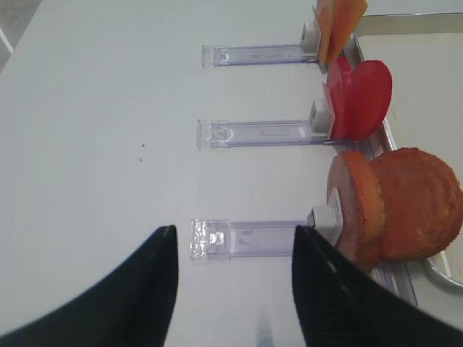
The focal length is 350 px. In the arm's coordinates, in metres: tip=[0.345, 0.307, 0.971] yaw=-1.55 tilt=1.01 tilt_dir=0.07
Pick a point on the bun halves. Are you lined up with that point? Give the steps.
Bun halves: at (405, 210)
Spot straight below the gripper: (253, 340)
Gap right in the picture ≈ 0.123 m
Gap up in the picture ≈ 0.078 m
Picture right, in the arm's axes = (cos(yaw), sin(yaw)) = (cos(-1.55), sin(-1.55)) = (0.021, -1.000)
Picture up, in the arm's axes = (-sin(yaw), cos(yaw)) = (1.000, 0.021)
Move = gap right × picture right + gap up × picture up = 0.123 × (0.021, -1.000) + 0.078 × (1.000, 0.021) = (0.081, -0.121) m
New position = tip + move = (0.345, 0.307) + (0.081, -0.121) = (0.426, 0.186) m
Distance to move = √(0.081² + (-0.121)²) = 0.146 m
Lined up (within 0.02 m)? 0.146 ≥ 0.02, so no
